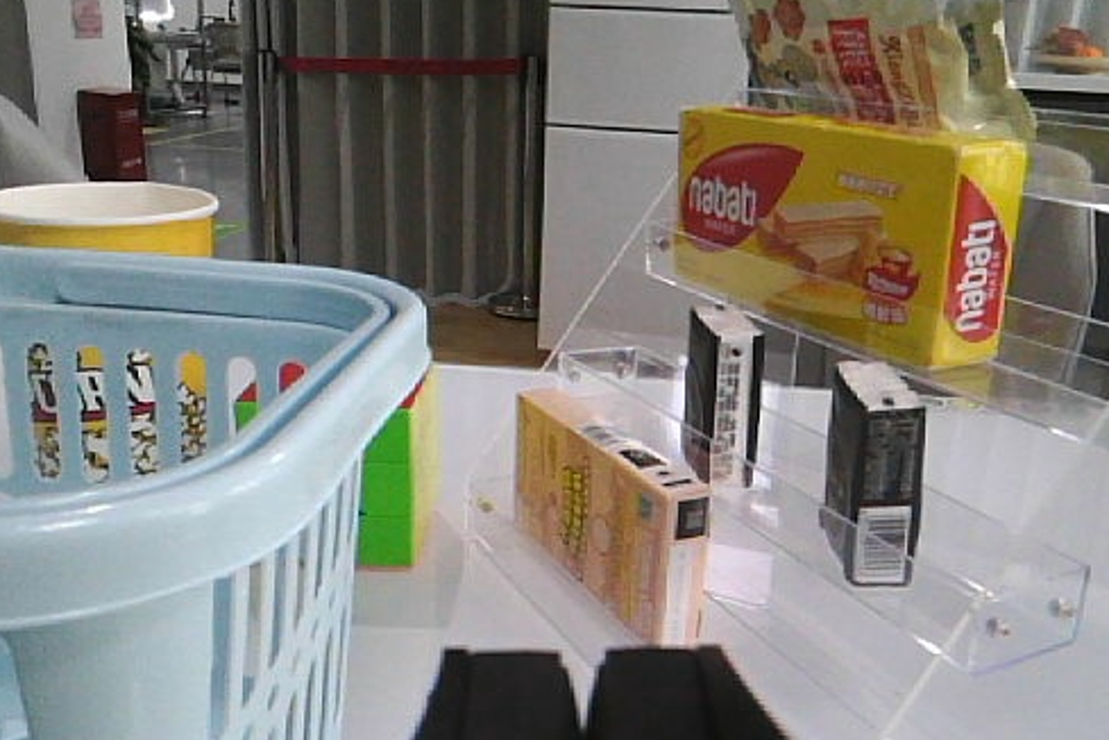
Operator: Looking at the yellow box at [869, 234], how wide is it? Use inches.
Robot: I'd estimate 3.6 inches.
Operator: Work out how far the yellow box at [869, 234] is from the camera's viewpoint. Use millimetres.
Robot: It's 471 millimetres away.
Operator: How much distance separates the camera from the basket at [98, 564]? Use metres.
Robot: It's 0.205 metres away.
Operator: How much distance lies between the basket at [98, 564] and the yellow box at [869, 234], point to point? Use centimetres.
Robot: It comes to 35.8 centimetres.
